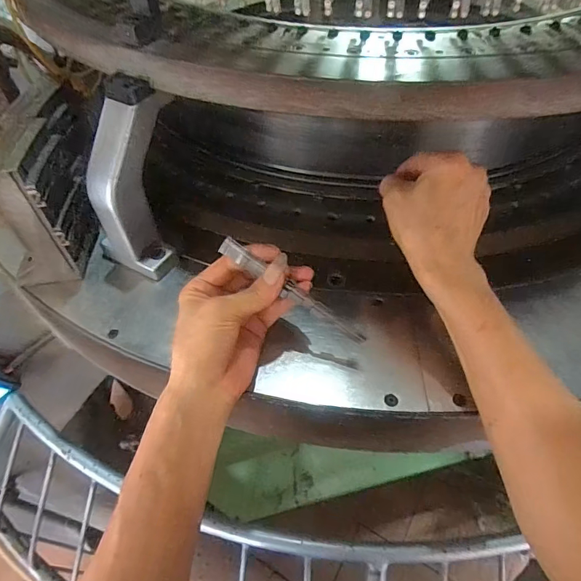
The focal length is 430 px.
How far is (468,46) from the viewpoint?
0.328 metres

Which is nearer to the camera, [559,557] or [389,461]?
[559,557]

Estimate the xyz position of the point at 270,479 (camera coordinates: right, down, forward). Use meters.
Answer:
(-0.056, 0.527, 1.187)

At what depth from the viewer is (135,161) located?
0.375 metres

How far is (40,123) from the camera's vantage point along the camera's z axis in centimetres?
38.1

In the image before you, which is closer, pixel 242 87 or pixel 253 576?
pixel 242 87

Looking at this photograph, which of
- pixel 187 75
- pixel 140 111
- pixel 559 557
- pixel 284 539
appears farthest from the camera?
pixel 284 539

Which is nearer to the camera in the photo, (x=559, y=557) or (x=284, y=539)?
(x=559, y=557)

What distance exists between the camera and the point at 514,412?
296mm

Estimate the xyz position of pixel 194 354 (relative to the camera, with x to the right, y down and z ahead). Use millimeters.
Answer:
(-71, 48, 315)

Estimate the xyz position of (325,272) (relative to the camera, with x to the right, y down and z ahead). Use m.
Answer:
(0.036, -0.018, 0.434)

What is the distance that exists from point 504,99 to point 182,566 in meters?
0.410

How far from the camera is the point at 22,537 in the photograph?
0.644m

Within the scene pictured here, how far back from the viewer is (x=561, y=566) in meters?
0.273

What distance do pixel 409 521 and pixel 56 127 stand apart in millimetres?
1440

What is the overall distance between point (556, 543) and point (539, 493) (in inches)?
1.21

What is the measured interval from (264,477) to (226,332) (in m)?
1.002

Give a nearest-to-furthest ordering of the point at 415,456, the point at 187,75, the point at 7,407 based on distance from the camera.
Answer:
the point at 187,75, the point at 7,407, the point at 415,456

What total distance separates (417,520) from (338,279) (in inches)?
48.64

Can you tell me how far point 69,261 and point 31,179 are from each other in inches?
3.62

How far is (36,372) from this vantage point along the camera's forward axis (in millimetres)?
615

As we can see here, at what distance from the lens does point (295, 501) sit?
116.6 centimetres

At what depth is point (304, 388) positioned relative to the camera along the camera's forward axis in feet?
1.191
